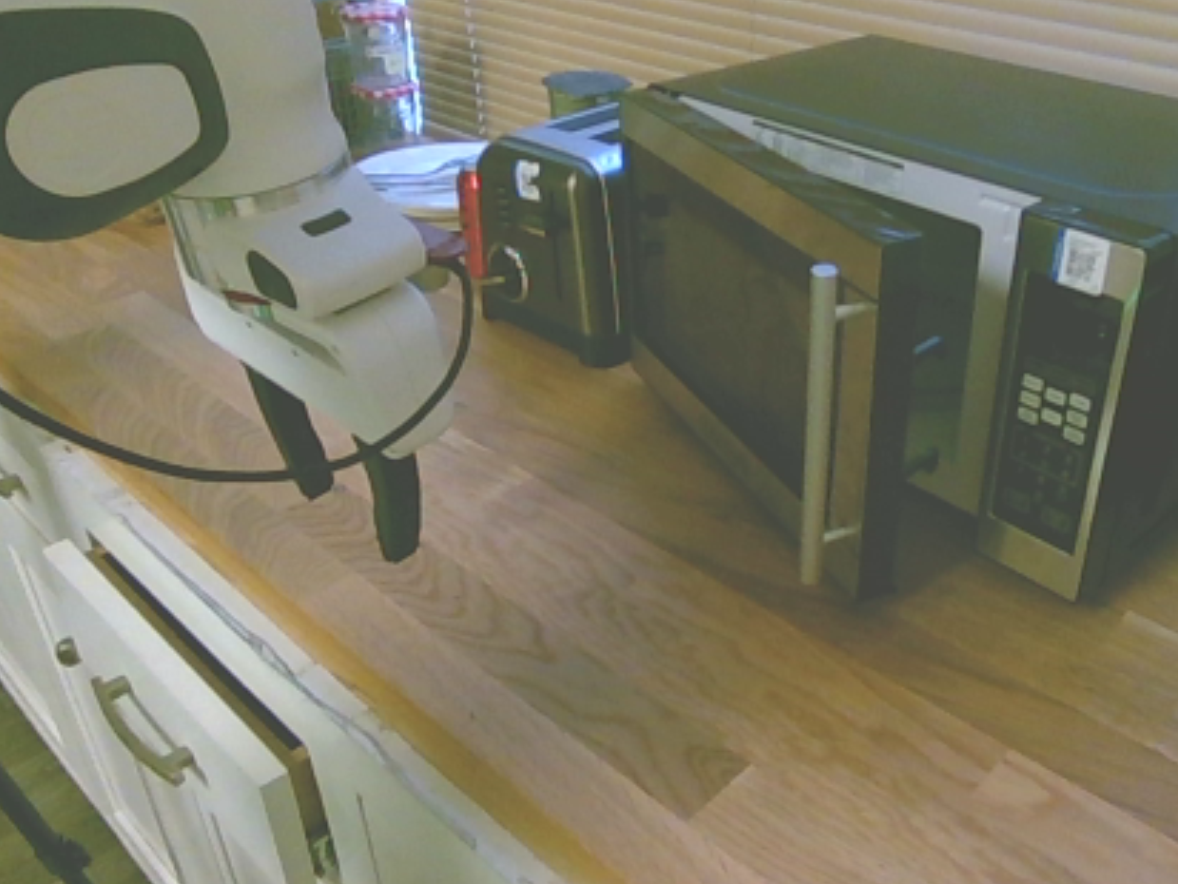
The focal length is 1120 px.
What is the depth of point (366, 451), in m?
0.56
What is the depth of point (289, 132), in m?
0.49
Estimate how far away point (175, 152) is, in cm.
43.6
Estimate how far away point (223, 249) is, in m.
0.49
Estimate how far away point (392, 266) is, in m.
0.50
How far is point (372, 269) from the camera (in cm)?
49.0
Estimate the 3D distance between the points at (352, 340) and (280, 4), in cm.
14.2
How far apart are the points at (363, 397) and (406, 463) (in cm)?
8.3
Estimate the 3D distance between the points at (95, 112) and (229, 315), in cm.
19.0
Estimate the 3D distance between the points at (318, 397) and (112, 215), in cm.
14.4
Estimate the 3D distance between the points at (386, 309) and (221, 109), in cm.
10.5
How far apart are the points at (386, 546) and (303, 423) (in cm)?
9.6
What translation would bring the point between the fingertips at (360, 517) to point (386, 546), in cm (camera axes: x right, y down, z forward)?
2.7, 1.1, -4.1
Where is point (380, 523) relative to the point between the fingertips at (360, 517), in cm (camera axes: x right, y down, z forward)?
2.7, -0.2, -5.0
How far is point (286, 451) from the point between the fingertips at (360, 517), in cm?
5.7
